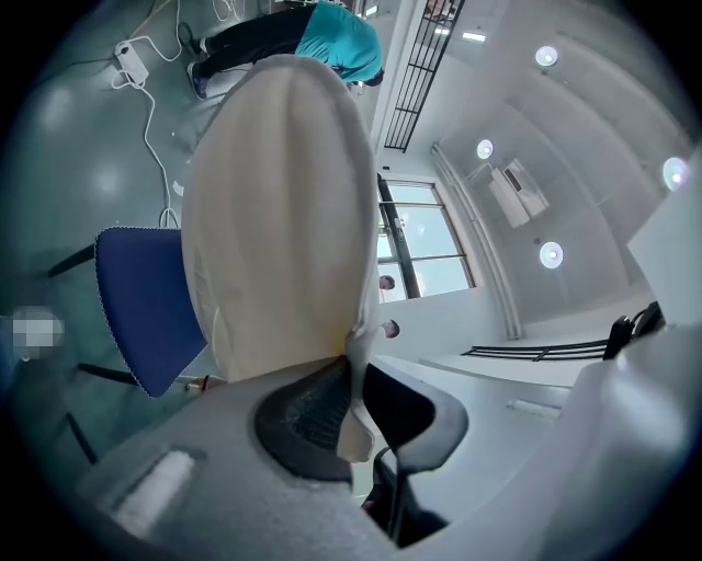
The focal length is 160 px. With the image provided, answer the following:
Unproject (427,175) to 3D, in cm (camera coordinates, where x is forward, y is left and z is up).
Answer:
(408.1, -212.3, 292.2)

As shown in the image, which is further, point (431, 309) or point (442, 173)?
point (442, 173)

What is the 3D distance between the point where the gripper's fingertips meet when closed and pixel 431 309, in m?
3.285

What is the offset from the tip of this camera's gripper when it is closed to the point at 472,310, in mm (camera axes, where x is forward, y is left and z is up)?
(2932, -2517, -649)

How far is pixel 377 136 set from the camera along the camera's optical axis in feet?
11.655

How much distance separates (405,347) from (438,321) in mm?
834

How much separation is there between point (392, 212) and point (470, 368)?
3527mm

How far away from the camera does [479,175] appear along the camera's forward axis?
11.291 ft

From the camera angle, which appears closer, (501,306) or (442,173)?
(501,306)

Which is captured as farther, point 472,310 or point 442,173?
point 442,173

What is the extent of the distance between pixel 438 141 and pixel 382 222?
3.376 m

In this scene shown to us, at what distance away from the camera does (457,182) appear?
3.720m

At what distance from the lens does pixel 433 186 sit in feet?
14.354

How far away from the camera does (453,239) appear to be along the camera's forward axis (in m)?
3.913

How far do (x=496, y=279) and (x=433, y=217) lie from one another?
2.220 m

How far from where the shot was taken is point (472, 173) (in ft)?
11.716

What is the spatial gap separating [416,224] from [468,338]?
2886mm

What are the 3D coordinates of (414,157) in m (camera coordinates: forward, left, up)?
(4.259, -1.871, 3.701)

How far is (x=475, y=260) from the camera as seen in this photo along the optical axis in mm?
3421

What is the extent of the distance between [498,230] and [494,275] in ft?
4.196

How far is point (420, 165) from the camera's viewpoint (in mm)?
4168

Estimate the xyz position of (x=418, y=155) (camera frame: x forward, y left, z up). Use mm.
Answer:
(4322, -2059, 3870)

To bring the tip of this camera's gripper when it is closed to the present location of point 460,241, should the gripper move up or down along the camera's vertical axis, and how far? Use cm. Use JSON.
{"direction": "up", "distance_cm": 99.3}

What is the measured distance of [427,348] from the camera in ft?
9.050
